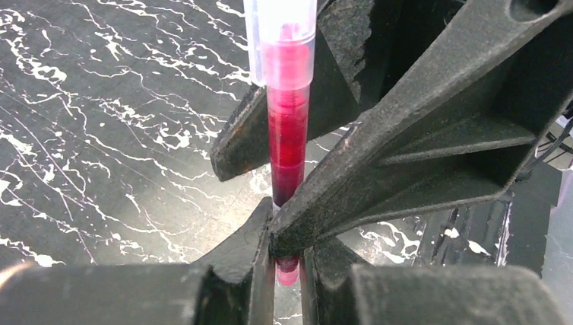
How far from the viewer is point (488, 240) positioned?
0.41 meters

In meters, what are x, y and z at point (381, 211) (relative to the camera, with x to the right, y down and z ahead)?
(0.028, 0.014, 0.095)

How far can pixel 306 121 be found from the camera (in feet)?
0.27

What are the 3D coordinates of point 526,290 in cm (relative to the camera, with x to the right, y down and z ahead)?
(2.4, 1.3, 3.2)

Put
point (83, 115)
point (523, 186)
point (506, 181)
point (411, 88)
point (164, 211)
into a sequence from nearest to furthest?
point (411, 88), point (506, 181), point (164, 211), point (83, 115), point (523, 186)

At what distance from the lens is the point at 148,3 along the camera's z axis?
1.697 ft

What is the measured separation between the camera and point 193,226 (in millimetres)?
368

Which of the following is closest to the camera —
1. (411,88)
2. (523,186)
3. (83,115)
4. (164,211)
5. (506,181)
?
(411,88)

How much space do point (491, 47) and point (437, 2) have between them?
0.167 feet

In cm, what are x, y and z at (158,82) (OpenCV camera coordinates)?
(-17.4, -10.9, 45.1)

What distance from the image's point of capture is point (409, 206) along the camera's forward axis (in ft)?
0.32

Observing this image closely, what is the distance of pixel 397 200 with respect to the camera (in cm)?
9.8

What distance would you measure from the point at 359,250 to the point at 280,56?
35.0cm

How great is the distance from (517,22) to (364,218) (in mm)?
57

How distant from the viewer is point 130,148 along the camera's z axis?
1.318 ft

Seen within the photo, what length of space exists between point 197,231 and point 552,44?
1.143ft

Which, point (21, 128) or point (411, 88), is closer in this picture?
point (411, 88)

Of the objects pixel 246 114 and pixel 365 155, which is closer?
pixel 365 155

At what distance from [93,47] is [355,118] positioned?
463mm

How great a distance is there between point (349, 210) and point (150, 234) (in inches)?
12.67

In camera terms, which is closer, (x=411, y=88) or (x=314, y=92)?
(x=411, y=88)

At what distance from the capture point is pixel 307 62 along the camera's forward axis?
0.07 metres

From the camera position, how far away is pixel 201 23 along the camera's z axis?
1.675 feet
